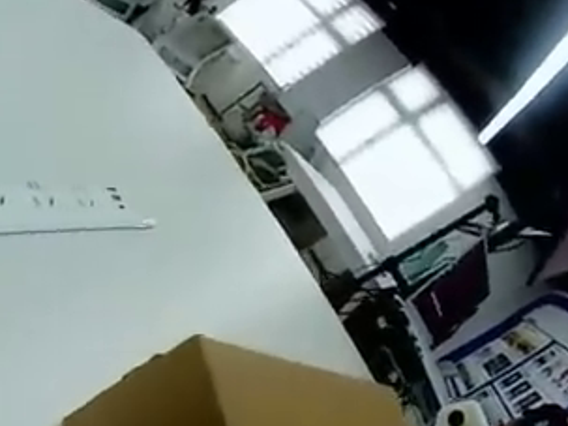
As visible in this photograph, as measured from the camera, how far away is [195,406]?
119 millimetres

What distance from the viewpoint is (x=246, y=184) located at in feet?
2.560

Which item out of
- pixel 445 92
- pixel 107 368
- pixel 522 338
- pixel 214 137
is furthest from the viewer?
pixel 445 92

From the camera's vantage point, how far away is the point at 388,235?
16.299 feet

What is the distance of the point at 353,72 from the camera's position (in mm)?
5125

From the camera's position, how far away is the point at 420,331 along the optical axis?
900 millimetres

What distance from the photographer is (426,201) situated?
489.4cm

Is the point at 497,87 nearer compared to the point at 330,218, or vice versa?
the point at 330,218

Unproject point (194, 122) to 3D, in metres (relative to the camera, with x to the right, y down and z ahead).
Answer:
(-0.166, -0.179, 0.739)

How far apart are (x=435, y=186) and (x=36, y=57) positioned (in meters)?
5.038

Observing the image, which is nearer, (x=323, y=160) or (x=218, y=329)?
(x=218, y=329)

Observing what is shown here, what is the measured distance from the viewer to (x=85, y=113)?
379 millimetres

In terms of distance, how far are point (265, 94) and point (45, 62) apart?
4935 millimetres

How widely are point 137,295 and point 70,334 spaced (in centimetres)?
8.2

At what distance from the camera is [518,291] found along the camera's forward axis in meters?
4.615

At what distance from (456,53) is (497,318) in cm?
335.3

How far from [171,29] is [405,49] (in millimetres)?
3530

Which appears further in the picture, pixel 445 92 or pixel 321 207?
pixel 445 92

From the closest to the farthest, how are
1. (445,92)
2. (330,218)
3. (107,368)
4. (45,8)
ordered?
(107,368)
(45,8)
(330,218)
(445,92)

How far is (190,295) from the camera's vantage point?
0.336 m

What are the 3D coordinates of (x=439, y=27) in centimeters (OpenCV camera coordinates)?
(180.7, -224.1, 399.5)

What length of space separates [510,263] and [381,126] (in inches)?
96.29

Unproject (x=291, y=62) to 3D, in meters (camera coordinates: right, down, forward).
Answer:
(0.151, -2.115, 5.268)
